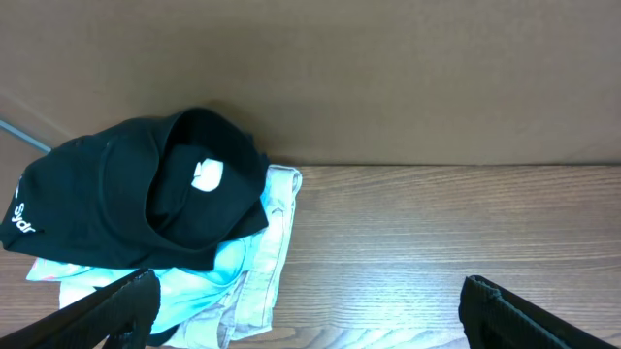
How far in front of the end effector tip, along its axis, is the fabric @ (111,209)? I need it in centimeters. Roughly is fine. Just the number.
16
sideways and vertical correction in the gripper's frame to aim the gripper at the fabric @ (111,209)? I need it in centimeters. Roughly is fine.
17 to the left / 7 down
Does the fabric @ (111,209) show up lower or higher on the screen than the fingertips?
higher
